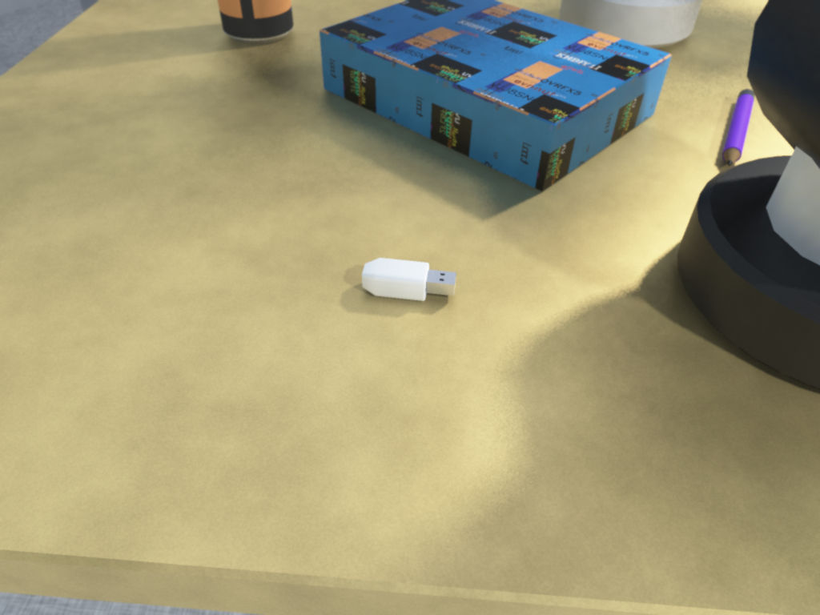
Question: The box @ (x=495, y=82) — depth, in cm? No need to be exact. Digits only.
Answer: 34

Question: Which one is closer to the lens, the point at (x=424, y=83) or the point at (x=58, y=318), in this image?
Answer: point at (x=58, y=318)

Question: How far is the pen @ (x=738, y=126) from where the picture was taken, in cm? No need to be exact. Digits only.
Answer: 36

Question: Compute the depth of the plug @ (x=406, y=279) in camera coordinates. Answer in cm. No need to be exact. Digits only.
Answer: 26

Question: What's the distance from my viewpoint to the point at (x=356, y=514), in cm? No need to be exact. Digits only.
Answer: 20

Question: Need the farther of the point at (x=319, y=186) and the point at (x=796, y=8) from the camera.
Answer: point at (x=319, y=186)

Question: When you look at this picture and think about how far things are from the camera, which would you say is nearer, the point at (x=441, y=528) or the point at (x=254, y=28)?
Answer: point at (x=441, y=528)

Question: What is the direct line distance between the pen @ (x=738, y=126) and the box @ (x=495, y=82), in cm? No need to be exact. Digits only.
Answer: 15

